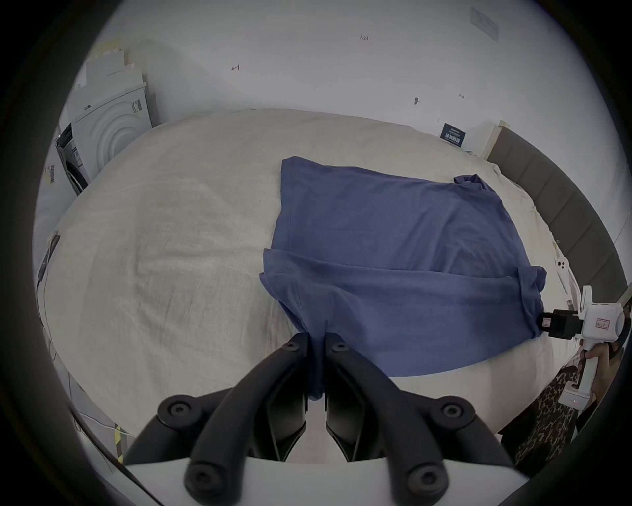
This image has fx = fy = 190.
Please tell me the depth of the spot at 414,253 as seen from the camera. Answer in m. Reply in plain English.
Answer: The spot at 414,253 lies at roughly 0.23 meters from the camera.
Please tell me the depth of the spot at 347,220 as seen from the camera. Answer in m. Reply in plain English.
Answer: The spot at 347,220 lies at roughly 0.25 meters from the camera.
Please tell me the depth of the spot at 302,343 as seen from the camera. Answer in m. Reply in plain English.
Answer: The spot at 302,343 lies at roughly 0.09 meters from the camera.
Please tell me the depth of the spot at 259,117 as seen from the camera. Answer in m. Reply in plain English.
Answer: The spot at 259,117 lies at roughly 0.58 meters from the camera.
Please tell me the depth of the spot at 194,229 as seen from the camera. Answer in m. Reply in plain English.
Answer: The spot at 194,229 lies at roughly 0.22 meters from the camera.
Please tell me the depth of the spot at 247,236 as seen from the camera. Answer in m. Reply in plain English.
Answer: The spot at 247,236 lies at roughly 0.22 meters from the camera.
